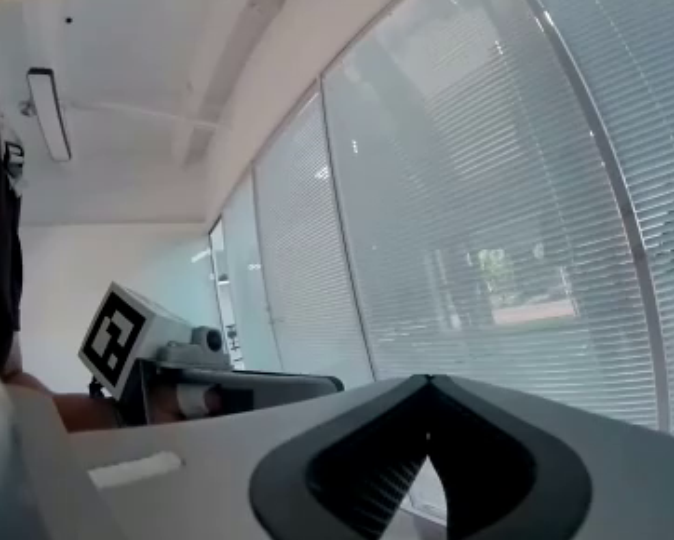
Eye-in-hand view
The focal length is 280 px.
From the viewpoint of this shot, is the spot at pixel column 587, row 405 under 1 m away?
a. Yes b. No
a
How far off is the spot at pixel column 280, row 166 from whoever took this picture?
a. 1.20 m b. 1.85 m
b
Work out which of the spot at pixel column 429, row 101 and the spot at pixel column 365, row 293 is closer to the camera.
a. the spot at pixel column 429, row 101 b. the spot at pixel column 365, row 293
a
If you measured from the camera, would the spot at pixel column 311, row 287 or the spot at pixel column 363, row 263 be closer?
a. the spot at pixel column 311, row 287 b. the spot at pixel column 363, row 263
b
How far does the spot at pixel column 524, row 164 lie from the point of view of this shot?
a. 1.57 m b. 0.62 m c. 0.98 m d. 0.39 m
b
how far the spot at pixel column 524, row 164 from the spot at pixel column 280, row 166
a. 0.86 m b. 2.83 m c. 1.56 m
c
